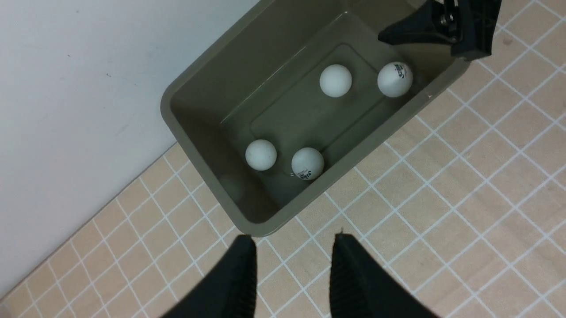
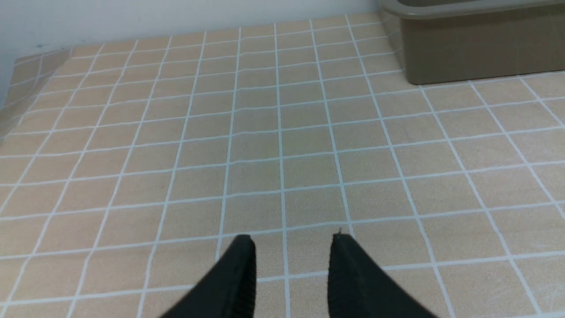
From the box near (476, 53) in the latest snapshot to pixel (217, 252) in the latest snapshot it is 29.6cm.
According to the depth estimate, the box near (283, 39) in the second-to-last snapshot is 52.3cm from the camera.
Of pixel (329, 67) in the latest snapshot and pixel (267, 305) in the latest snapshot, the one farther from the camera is pixel (329, 67) in the latest snapshot.
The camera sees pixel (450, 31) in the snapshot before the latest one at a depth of 30.8cm.
